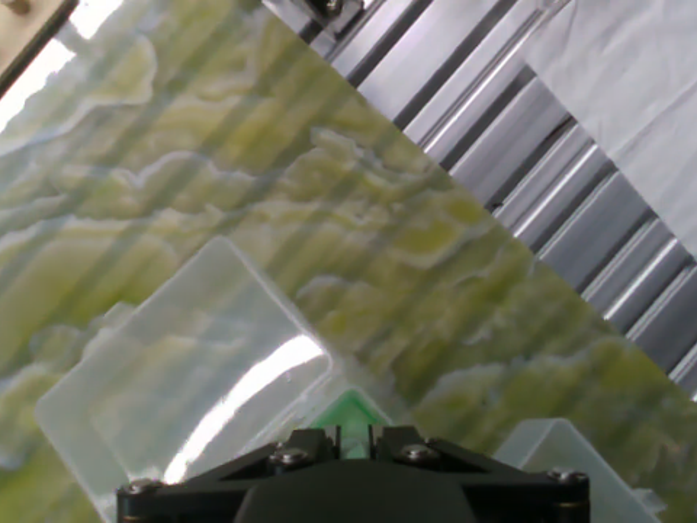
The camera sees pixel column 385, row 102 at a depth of 41cm.
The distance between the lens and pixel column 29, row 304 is 41cm.
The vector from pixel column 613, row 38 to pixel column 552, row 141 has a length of 8cm.
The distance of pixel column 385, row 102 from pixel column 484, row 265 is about 12cm.
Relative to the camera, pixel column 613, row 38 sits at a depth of 41cm.
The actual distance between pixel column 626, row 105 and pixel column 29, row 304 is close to 39cm.
